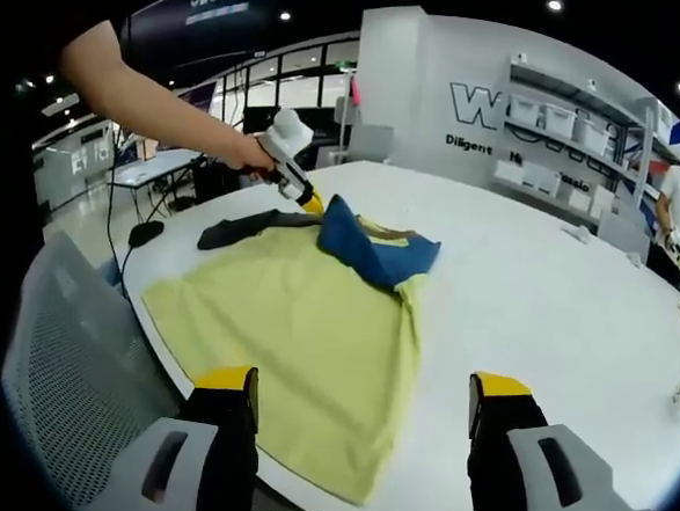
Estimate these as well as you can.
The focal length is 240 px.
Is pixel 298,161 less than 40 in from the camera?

No

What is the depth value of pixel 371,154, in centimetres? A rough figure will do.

243

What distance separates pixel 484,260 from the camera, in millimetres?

403

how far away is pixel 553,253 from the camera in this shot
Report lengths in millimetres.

456

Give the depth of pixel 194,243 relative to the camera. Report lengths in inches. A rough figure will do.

16

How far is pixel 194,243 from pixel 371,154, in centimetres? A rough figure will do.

236

